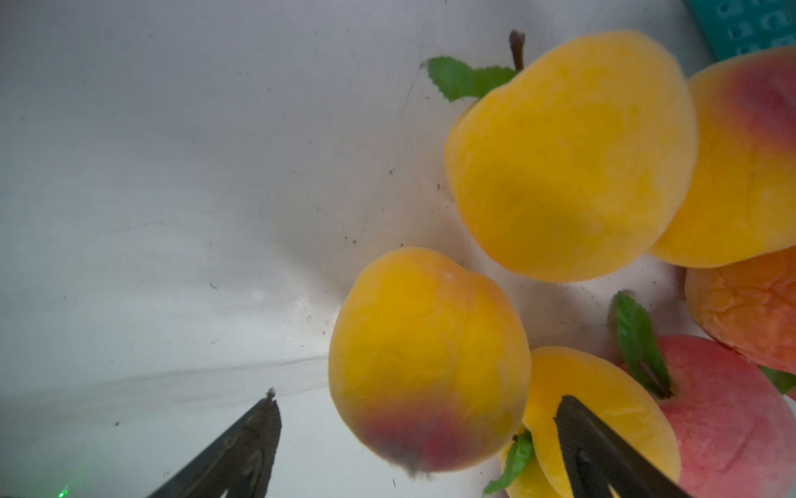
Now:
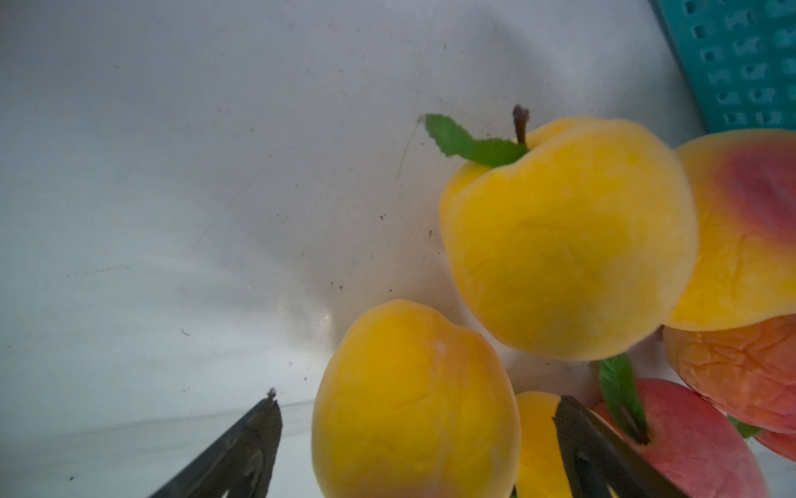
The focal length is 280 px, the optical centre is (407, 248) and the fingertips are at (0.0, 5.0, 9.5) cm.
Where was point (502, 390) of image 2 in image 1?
[510, 317]
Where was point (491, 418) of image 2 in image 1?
[500, 335]
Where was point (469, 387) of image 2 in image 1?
[476, 310]
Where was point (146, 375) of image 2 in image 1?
[179, 327]
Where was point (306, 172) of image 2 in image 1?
[318, 128]
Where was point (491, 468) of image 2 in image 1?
[500, 382]
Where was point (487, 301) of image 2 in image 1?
[488, 216]
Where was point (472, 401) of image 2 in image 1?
[478, 321]
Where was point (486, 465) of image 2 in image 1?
[494, 376]
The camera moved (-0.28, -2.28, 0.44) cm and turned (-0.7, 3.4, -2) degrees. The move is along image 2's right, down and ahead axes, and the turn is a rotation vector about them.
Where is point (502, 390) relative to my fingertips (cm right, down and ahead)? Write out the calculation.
In image 1: (510, 317)
Lens distortion: small
With the camera's turn undone = (510, 317) rotated by (0.7, -3.4, 2) degrees = (489, 315)
Parallax in y = 315 - 390 = -75 px
Pixels from centre = 315 - 248 = 67 px
Depth = (focal length × move down - pixels from centre × move ahead) / parallax = (280 × (-2.28) - 67 × 0.44) / (-75) = (-638.4 - 29.48) / (-75) = -667.88 / (-75) = 8.9 cm
Right of the camera ≈ 3.0 cm
Down from the camera ≈ 4.2 cm
Offset = (right, down, depth) - fingertips = (3.0, 4.2, 8.9) - (0.0, 5.0, 9.5) = (3.0, -0.8, -0.6) cm
Between the fingers? maybe
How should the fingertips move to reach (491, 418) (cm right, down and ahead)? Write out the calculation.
In image 1: (500, 335)
Lens distortion: small
With the camera's turn undone = (500, 335) rotated by (0.7, -3.4, 2) degrees = (479, 333)
Parallax in y = 333 - 418 = -85 px
Pixels from centre = 333 - 248 = 85 px
Depth = (focal length × move down - pixels from centre × move ahead) / parallax = (280 × (-2.28) - 85 × 0.44) / (-85) = (-638.4 - 37.4) / (-85) = -675.8 / (-85) = 8.0 cm
Right of the camera ≈ 2.4 cm
Down from the camera ≈ 4.5 cm
Offset = (right, down, depth) - fingertips = (2.4, 4.5, 8.0) - (0.0, 5.0, 9.5) = (2.4, -0.5, -1.5) cm
Between the fingers? maybe
